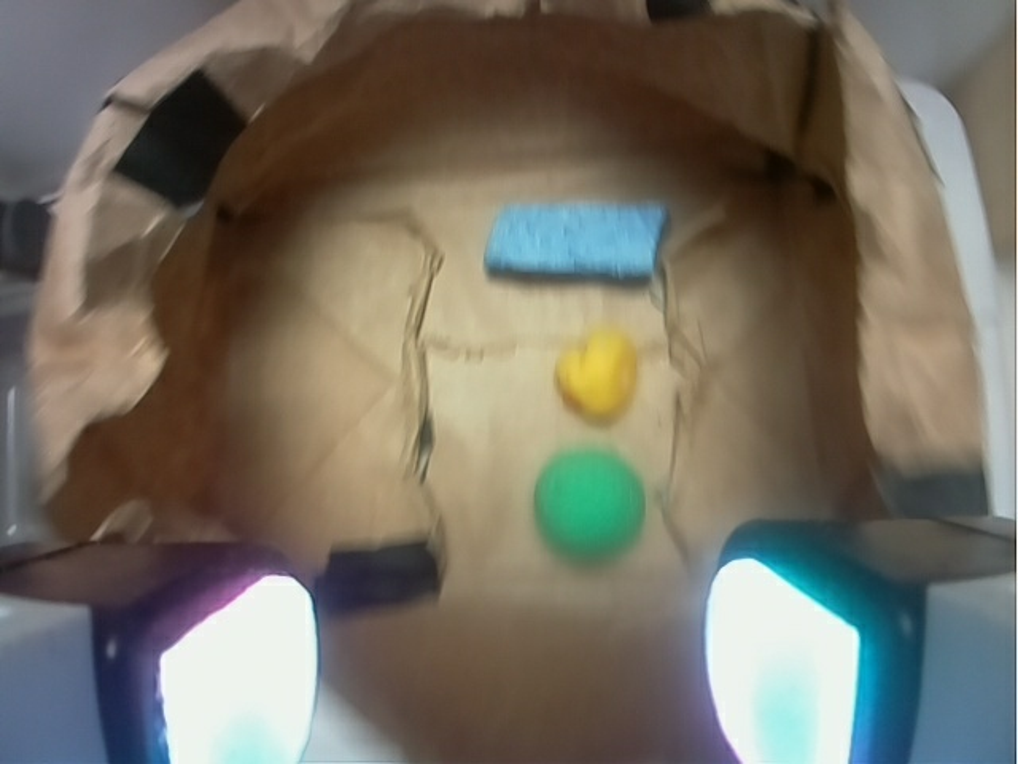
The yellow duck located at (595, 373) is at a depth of 20.2 centimeters.
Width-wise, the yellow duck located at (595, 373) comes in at 3.3 centimeters.
